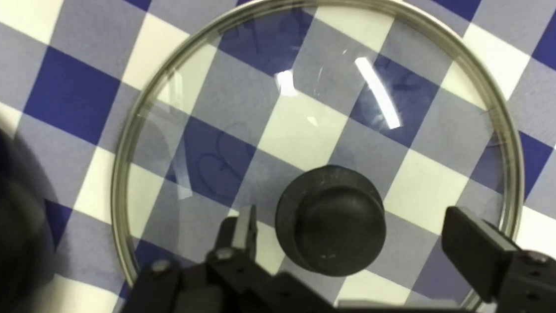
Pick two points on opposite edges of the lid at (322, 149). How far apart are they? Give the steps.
True size ≈ 25.1 cm
Endpoints: (121, 141), (521, 157)
Size in the image = sqrt((521 - 121)^2 + (157 - 141)^2) = 400 px
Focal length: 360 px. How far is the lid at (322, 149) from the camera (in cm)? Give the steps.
Distance = focal length * true size / size in the image = 360 * 25.1 / 400 = 22.6 cm
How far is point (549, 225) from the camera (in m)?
0.249
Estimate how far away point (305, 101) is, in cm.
22.4
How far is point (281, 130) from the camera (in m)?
0.226
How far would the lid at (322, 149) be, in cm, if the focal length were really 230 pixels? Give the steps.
Distance = focal length * true size / size in the image = 230 * 25.1 / 400 = 14.4 cm
